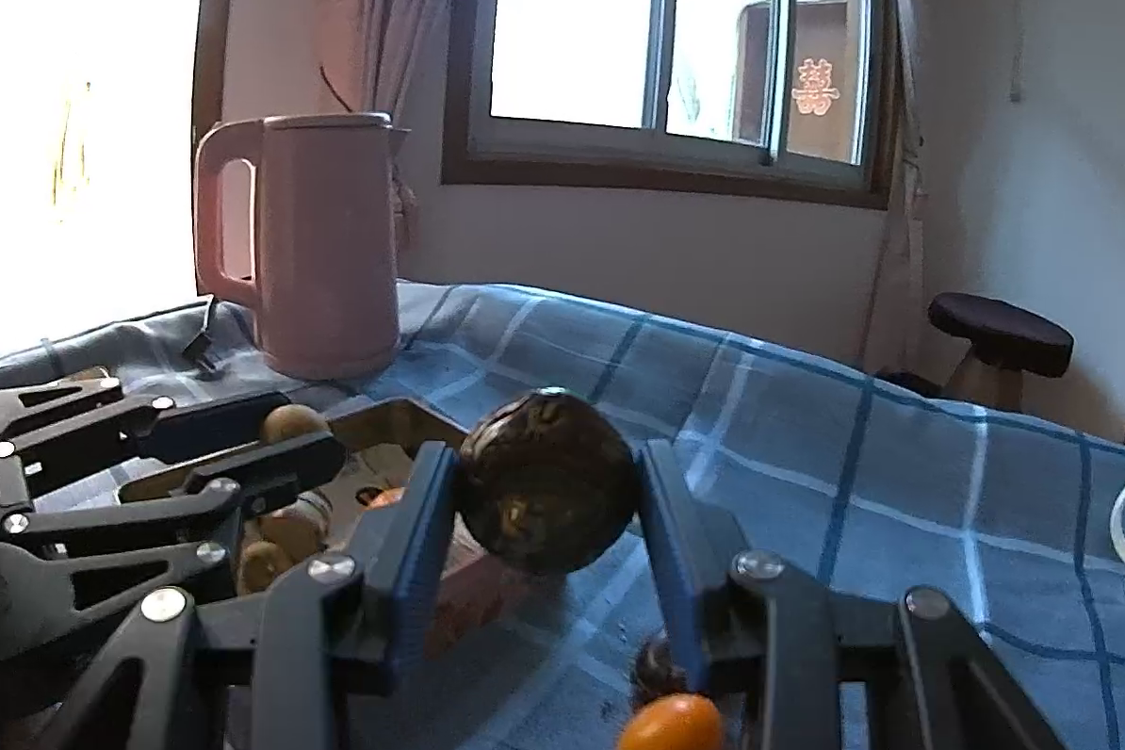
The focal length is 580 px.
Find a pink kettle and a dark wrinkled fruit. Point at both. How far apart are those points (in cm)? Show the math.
Pink kettle: pixel (320, 292), depth ≈ 46.8 cm
Dark wrinkled fruit: pixel (546, 492), depth ≈ 10.7 cm
Offset across the image ≈ 19.6 cm
Depth offset = 46.8 - 10.7 = 36.1 cm
Distance = √(offset across the image² + depth offset²) = √(19.6² + 36.1²) = 41.1 cm
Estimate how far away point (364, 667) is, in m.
0.064
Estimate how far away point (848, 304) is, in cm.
214.6
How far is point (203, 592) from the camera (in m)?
0.102
